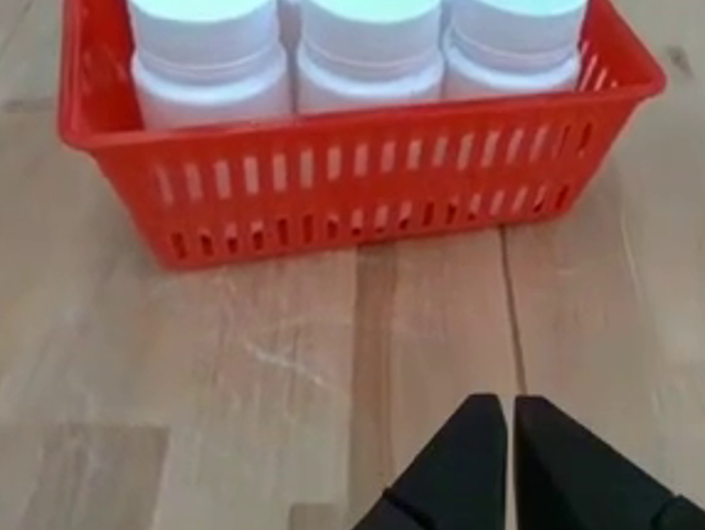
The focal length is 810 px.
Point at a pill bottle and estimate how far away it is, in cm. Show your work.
Location: (368, 60)
Endpoints: (304, 32), (440, 32)
Span in the image = 440 - 304 = 136 px
Physical span ≈ 3.4 cm
Distance = focal length × physical span / span in the image = 810 × 3.4 / 136 = 20.2 cm
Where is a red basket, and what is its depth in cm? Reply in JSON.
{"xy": [260, 191], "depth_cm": 21.0}
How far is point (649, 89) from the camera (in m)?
0.21
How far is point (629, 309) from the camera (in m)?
0.24
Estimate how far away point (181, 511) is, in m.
0.18
